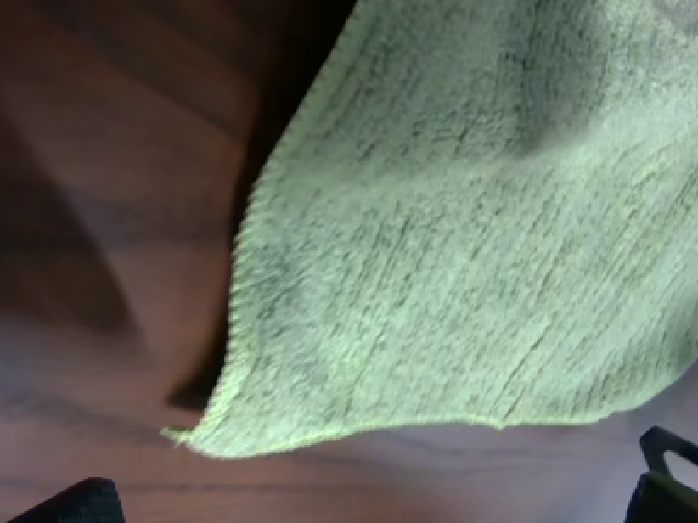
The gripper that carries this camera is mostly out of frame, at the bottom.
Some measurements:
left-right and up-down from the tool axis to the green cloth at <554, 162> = 2.1 in to the right, then 1.6 in up
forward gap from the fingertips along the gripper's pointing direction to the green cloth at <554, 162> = 3.4 in
